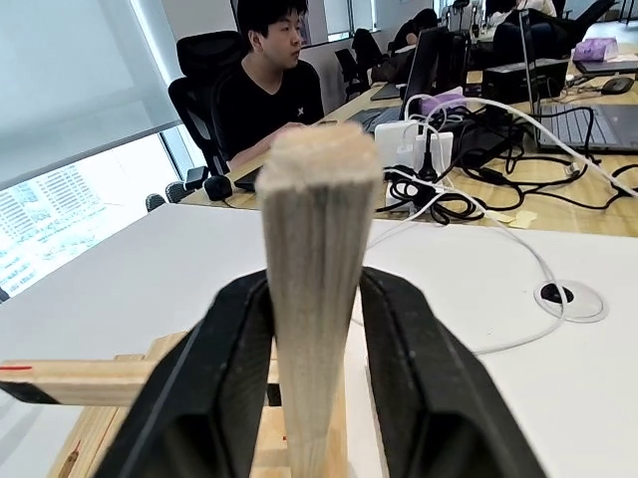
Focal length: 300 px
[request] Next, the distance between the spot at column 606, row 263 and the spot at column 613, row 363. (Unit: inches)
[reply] 5.4
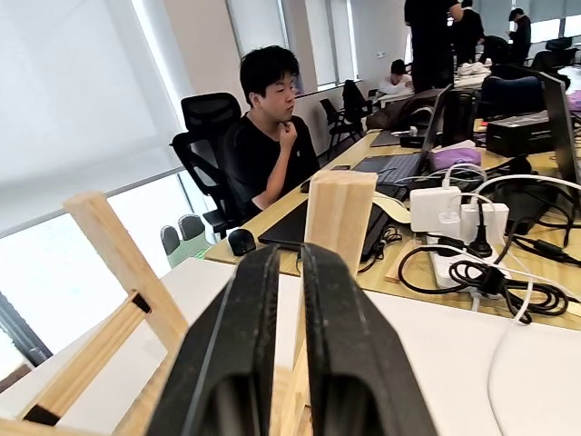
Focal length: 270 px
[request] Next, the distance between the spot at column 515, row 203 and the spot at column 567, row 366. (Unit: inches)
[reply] 12.7
